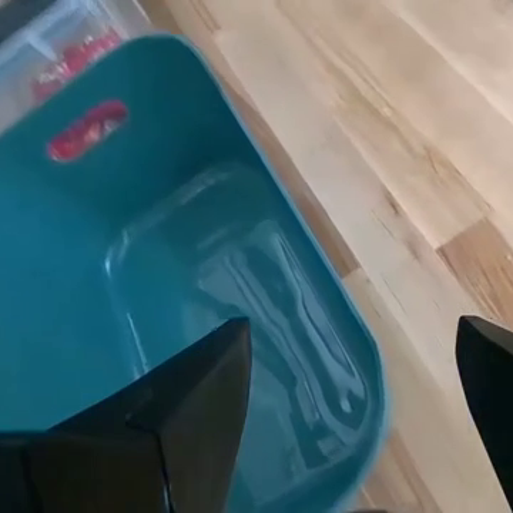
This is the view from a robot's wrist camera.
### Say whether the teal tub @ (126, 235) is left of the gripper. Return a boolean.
true

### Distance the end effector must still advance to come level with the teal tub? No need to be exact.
approximately 26 centimeters

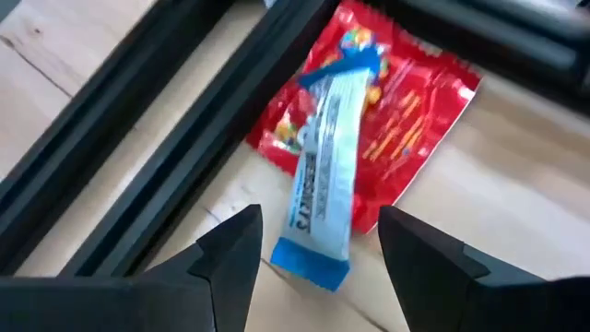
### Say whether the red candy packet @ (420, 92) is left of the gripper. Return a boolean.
false

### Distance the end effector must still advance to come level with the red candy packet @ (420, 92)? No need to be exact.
approximately 3 centimeters

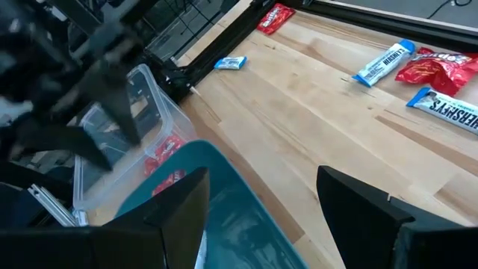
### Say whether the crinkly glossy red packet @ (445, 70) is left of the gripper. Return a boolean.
false

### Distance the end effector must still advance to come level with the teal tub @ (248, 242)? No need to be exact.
approximately 17 centimeters

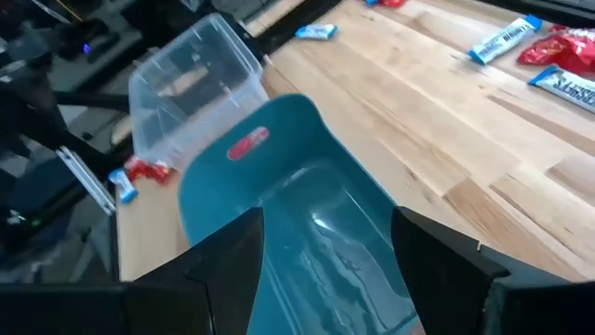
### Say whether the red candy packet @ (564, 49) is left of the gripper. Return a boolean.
false

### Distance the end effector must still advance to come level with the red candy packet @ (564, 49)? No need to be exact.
approximately 28 centimeters

